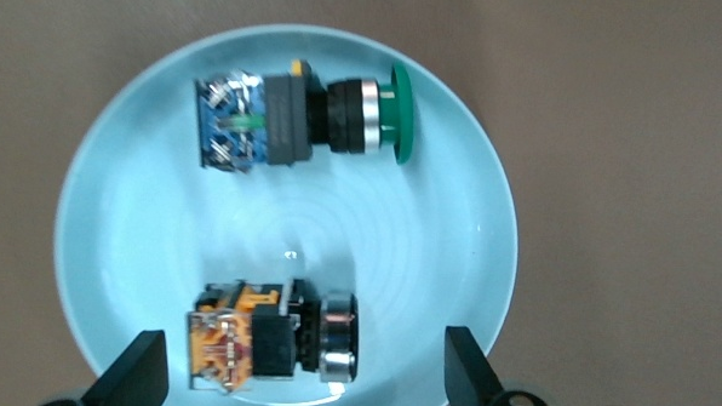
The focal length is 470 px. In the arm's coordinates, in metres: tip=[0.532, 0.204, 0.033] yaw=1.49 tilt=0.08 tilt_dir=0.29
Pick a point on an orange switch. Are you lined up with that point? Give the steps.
Orange switch: pixel (269, 337)
Spot straight below the gripper: (311, 300)
Offset right in the image ≈ -0.016 m
Offset up in the image ≈ -0.009 m
Image right, in the arm's axes = (cos(yaw), sin(yaw)) = (cos(1.49), sin(1.49)) = (0.081, 0.997)
Image up, in the arm's axes = (-sin(yaw), cos(yaw)) = (-0.997, 0.081)
Move = offset right × image right + offset up × image up = -0.016 × (0.081, 0.997) + (-0.009) × (-0.997, 0.081) = (0.008, -0.017) m
Target = tip + move = (0.532, 0.204) + (0.008, -0.017) = (0.540, 0.187) m
Length of the move = √(0.008² + (-0.017)²) = 0.019 m
Lined up (within 0.02 m)? 0.019 < 0.02, so yes
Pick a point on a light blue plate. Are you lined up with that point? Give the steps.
Light blue plate: pixel (433, 240)
Spot straight below the gripper: (311, 300)
Offset right in the image ≈ 0.054 m
Offset up in the image ≈ 0.017 m
Image right, in the arm's axes = (cos(yaw), sin(yaw)) = (cos(1.49), sin(1.49)) = (0.081, 0.997)
Image up, in the arm's axes = (-sin(yaw), cos(yaw)) = (-0.997, 0.081)
Move = offset right × image right + offset up × image up = 0.054 × (0.081, 0.997) + 0.017 × (-0.997, 0.081) = (-0.013, 0.055) m
Target = tip + move = (0.532, 0.204) + (-0.013, 0.055) = (0.519, 0.259) m
Length of the move = √((-0.013)² + 0.055²) = 0.057 m
Lined up (within 0.02 m)? 0.057 ≥ 0.02, so no
